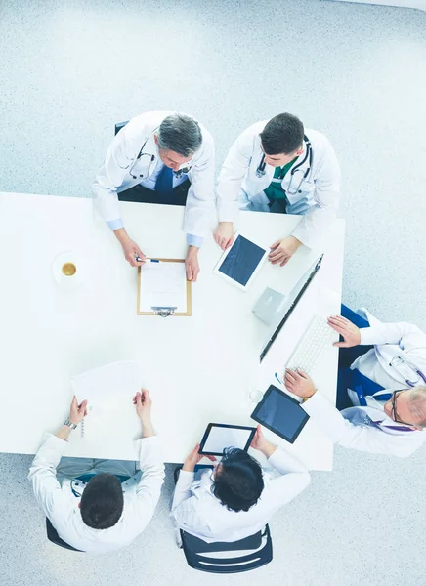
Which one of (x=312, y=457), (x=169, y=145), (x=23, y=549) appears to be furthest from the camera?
(x=23, y=549)

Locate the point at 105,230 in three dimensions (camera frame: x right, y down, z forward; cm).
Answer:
(-39, -22, 176)

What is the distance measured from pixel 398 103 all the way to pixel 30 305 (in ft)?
7.12

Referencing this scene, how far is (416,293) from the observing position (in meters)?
2.57

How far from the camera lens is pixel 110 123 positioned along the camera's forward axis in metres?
2.46

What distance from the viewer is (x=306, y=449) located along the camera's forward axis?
5.94 feet

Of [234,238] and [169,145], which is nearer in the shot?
[169,145]

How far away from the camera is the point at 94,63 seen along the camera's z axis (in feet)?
8.05

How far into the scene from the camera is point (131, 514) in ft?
5.72

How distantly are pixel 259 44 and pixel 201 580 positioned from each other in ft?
8.85

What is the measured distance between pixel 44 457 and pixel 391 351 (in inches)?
52.9

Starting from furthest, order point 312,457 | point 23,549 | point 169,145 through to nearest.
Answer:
point 23,549 > point 312,457 > point 169,145

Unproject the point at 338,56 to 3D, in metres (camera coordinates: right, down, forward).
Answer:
(0.67, -1.27, 2.61)

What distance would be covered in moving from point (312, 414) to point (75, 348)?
89 cm

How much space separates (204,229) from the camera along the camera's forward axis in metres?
1.76

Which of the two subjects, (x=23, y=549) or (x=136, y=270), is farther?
(x=23, y=549)

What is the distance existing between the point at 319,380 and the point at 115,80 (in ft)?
5.85

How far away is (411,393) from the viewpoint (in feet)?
5.61

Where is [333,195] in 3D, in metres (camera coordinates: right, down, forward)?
(0.46, -0.37, 1.84)

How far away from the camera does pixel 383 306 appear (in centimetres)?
255

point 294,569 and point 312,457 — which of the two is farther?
point 294,569

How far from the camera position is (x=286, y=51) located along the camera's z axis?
259 cm

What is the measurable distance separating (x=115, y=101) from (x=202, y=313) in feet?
4.35
